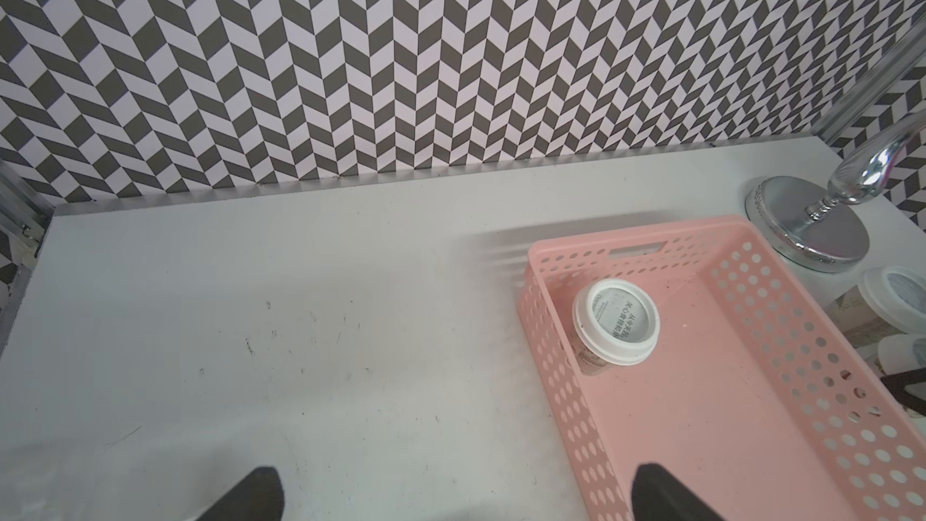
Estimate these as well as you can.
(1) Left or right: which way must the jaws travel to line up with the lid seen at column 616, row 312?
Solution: Right, judging by the image.
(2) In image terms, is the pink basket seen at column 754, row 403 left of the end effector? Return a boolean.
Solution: False
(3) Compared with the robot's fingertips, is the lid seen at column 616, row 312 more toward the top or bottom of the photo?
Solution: The lid seen at column 616, row 312 is nearer the top of the photo than the robot's fingertips.
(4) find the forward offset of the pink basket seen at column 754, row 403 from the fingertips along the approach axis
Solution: 205 mm in the pointing direction.
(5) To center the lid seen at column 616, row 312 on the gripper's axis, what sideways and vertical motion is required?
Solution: Shift 157 mm right and 92 mm down.
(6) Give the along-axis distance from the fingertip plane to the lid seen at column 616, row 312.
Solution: Roughly 206 mm ahead of the tips.
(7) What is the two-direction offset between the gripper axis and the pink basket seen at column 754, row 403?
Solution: You'd move 317 mm right and 192 mm down.
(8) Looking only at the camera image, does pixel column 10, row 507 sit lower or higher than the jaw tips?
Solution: In the camera image, pixel column 10, row 507 appears lower than the jaw tips.
